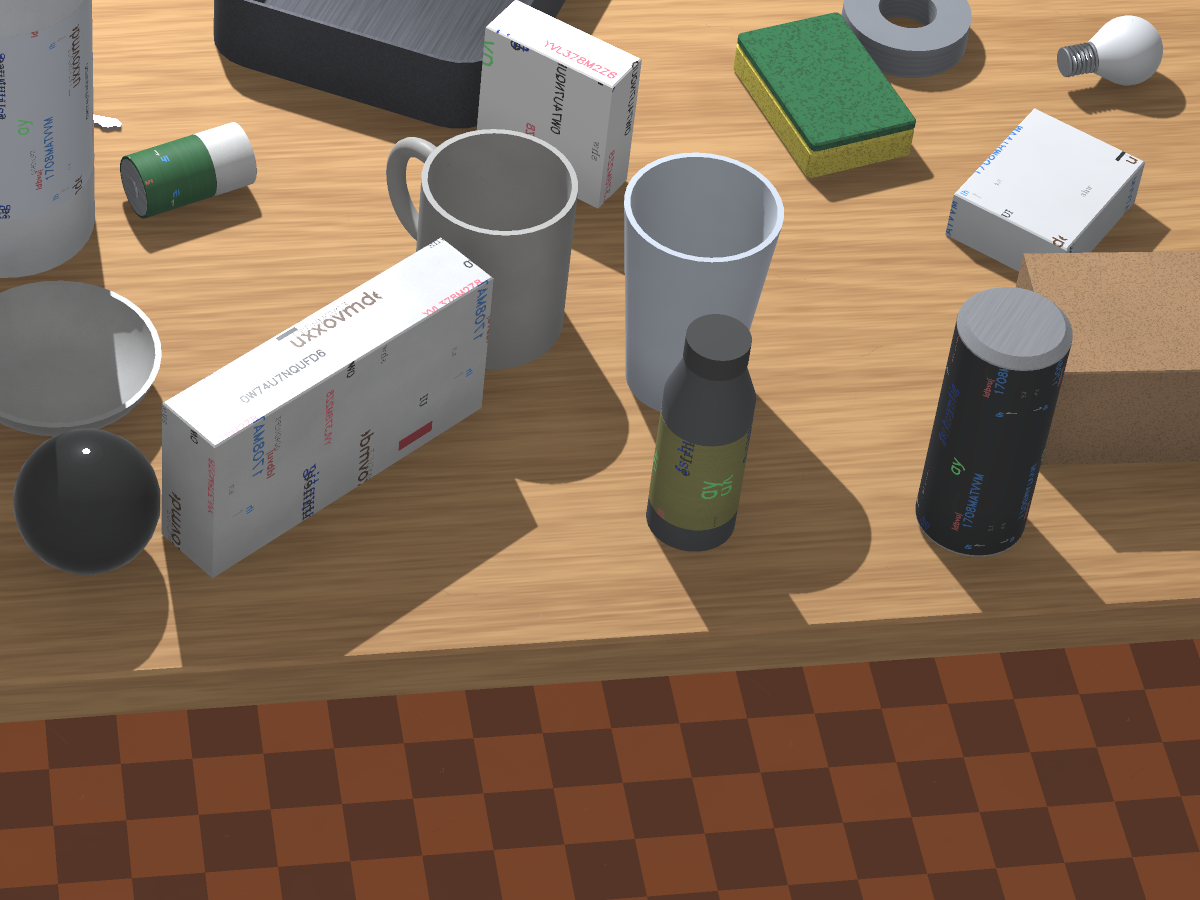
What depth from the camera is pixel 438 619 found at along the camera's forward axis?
1.69 metres

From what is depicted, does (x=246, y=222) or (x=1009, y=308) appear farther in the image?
(x=246, y=222)

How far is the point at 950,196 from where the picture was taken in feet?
6.30

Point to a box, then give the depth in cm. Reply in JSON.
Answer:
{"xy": [324, 406], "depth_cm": 167.7}

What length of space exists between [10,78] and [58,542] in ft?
0.76

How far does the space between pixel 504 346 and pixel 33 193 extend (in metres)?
0.24

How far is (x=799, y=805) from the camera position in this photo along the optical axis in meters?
2.46

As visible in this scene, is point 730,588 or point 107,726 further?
point 107,726

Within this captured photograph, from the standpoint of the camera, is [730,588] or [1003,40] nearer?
[730,588]

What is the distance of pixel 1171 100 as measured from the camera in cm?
199.1

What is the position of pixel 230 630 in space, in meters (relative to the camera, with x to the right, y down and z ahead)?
(-0.168, 0.082, 1.674)

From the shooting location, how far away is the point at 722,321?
1.67 metres

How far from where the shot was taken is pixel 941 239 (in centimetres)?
189.8

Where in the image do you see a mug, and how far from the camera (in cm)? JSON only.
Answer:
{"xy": [498, 199], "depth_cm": 182.0}

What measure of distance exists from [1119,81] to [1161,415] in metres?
0.28

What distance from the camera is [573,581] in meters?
1.71

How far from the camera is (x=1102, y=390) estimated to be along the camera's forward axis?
1757mm

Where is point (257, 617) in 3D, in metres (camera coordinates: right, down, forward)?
(-0.156, 0.076, 1.680)

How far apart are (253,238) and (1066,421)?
0.42 m
